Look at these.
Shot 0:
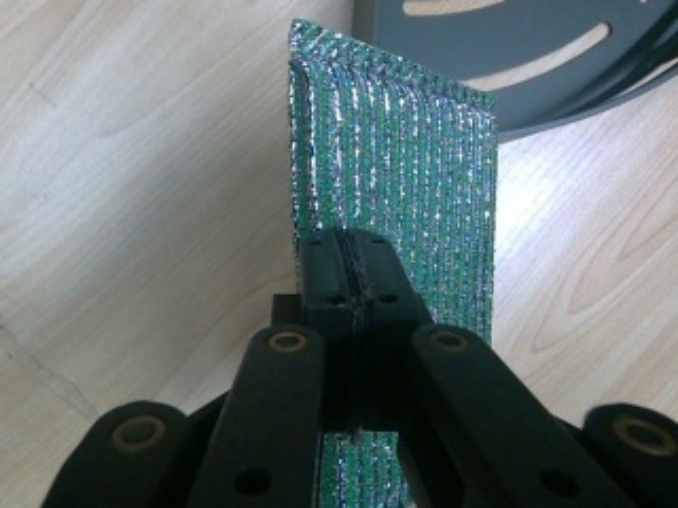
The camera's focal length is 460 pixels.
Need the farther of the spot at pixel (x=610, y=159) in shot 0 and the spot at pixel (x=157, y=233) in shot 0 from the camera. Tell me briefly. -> The spot at pixel (x=610, y=159) in shot 0 is the more distant one.
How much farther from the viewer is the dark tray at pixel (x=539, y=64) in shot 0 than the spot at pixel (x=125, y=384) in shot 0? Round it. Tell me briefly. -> About 3 cm further away.
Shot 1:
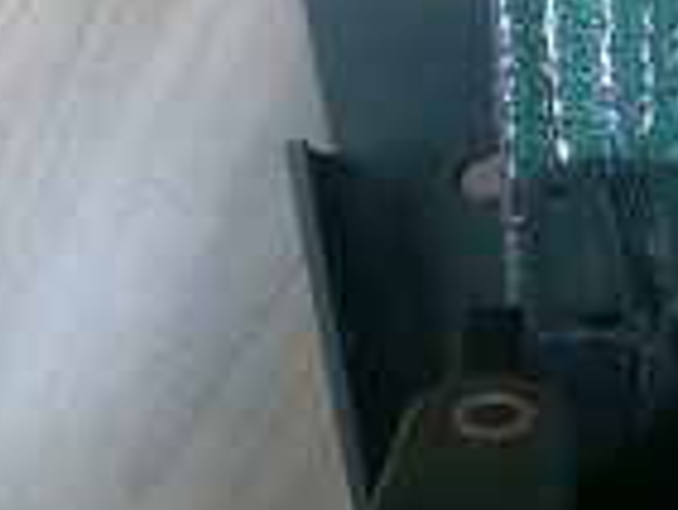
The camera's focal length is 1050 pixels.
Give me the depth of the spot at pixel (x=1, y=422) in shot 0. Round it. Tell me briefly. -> Roughly 20 cm from the viewpoint.
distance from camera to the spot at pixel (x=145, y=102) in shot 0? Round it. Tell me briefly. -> 20 cm, roughly.
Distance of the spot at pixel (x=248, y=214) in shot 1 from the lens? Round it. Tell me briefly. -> The camera is 21 cm from the spot at pixel (x=248, y=214) in shot 1.
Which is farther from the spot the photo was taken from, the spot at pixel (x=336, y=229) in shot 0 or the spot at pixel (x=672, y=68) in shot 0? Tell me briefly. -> The spot at pixel (x=672, y=68) in shot 0, I'd say.
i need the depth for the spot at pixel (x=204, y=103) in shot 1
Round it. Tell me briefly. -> I'd estimate 21 cm.
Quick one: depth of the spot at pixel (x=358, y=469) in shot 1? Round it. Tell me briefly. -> 16 cm from the camera.
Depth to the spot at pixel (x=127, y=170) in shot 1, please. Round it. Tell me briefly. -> The depth is 21 cm.
